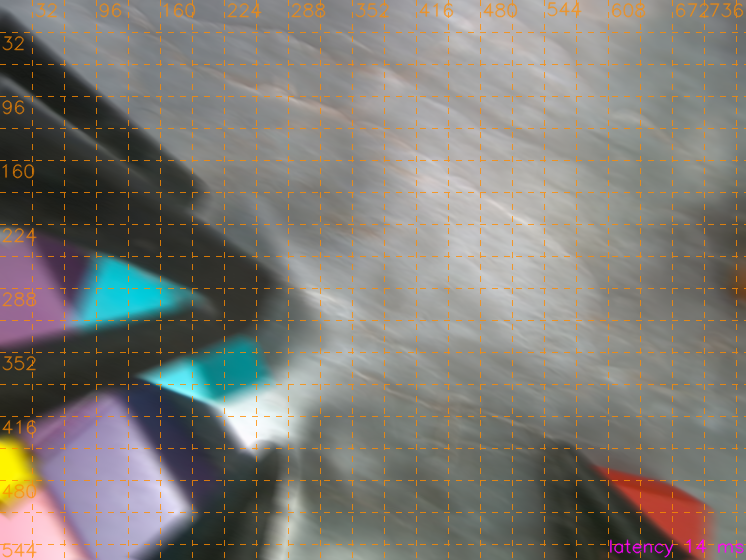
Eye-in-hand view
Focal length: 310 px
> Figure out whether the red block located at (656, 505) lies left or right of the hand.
right
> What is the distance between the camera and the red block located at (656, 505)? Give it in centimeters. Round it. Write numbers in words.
nine centimetres
